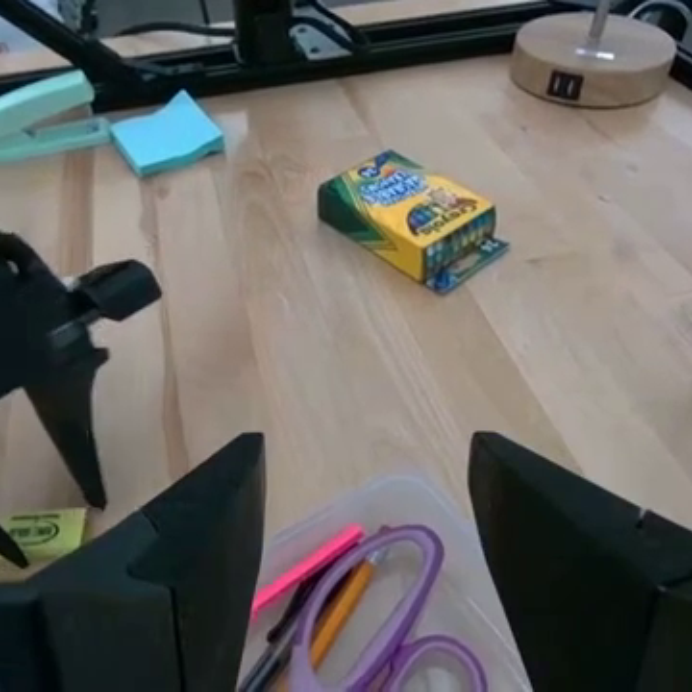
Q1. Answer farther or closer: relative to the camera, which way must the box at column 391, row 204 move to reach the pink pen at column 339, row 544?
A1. Closer.

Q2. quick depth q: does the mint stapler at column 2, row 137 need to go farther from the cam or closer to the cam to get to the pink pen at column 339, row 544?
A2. Closer.

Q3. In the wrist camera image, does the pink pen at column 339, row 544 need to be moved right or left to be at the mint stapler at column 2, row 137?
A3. Left.

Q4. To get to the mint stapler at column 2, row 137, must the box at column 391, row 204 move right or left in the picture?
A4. Left.

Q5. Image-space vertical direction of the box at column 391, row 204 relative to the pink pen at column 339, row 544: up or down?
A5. Up.

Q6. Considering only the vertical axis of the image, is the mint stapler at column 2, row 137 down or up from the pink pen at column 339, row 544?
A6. Up.

